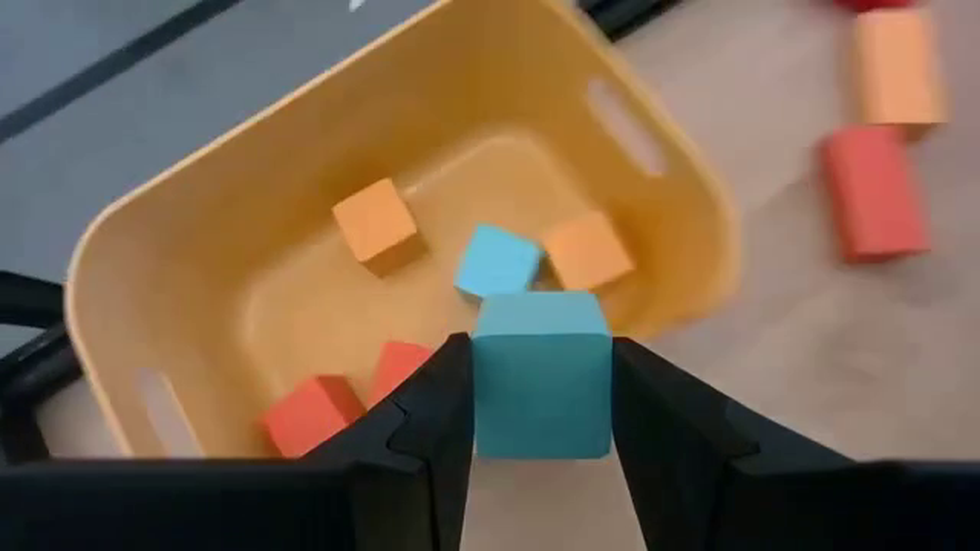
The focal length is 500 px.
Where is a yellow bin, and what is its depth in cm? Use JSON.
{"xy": [182, 230], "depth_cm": 19.7}
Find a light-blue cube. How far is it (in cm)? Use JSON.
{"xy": [539, 375], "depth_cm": 10.3}
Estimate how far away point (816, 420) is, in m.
0.215
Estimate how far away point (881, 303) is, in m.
0.223
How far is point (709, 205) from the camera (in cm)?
16.2
